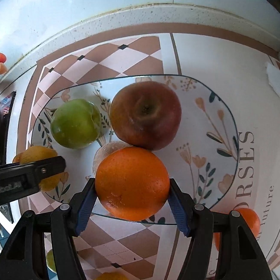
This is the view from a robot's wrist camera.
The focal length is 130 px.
**What's the depth of the plate @ <227, 121> in this frame in cm?**
Close to 12 cm.

**What's the depth of the red apple @ <145, 115> in this frame in cm?**
Close to 10 cm.

**What's the depth of the point at <215, 193> in this frame in cm?**
Close to 11 cm.

**What's the depth of the point at <110, 235> in this frame in cm?**
Close to 15 cm.

**What's the depth of the point at <135, 61> in this frame in cm?**
Close to 17 cm.

